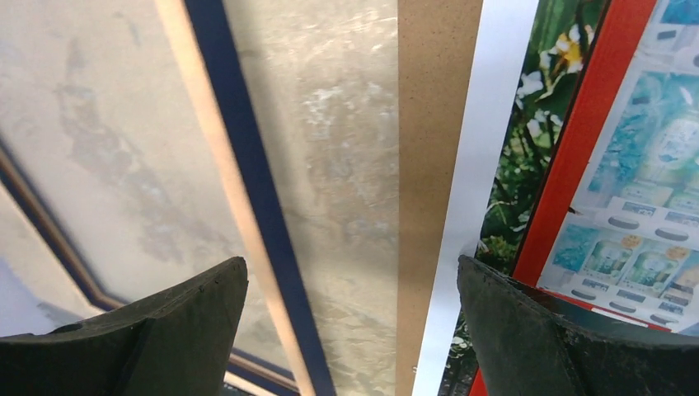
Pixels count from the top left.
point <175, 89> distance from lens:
179 millimeters.
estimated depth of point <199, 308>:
101 millimeters.
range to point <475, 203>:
133 millimeters.
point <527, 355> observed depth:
87 millimeters.
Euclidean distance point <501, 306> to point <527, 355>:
17 millimeters.
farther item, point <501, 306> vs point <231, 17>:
Point <231, 17>.
